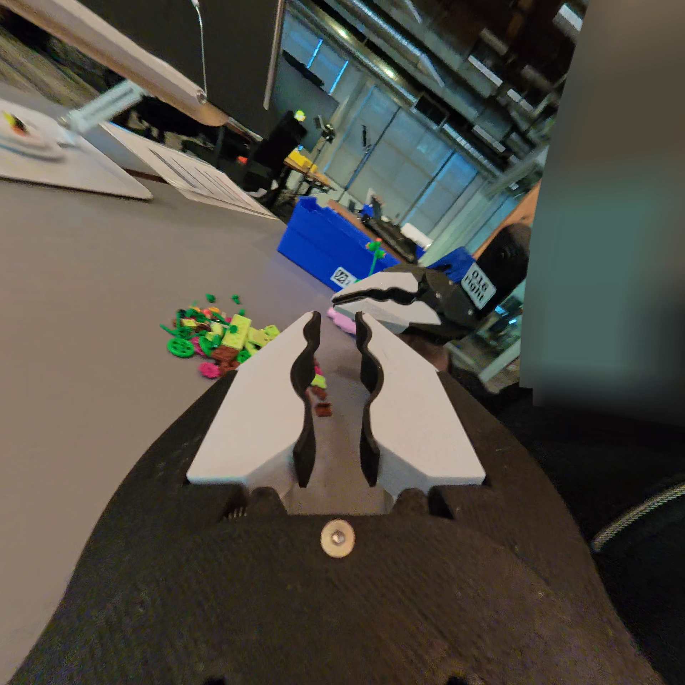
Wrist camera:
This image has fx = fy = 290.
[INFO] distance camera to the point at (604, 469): 20.8 centimetres.
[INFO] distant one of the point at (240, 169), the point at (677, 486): The point at (240, 169).
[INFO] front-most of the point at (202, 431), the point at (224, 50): The point at (202, 431).
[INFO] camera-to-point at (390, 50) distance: 427.3 centimetres.
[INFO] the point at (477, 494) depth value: 6.1 centimetres.
